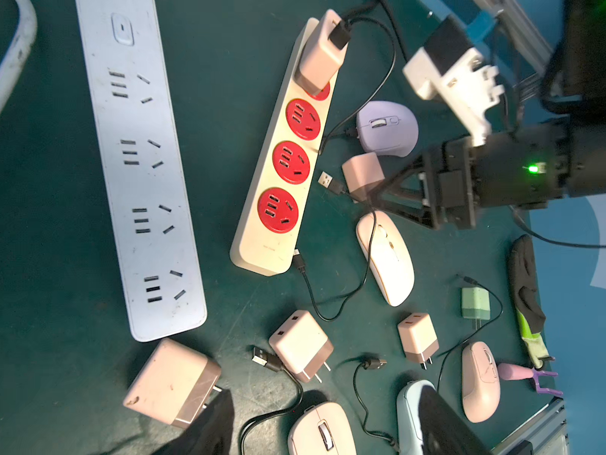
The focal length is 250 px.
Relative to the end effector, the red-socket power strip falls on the left.
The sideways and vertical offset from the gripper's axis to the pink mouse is zero inches left and six inches down.
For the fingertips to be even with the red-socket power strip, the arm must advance six inches.
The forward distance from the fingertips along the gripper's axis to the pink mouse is three inches.
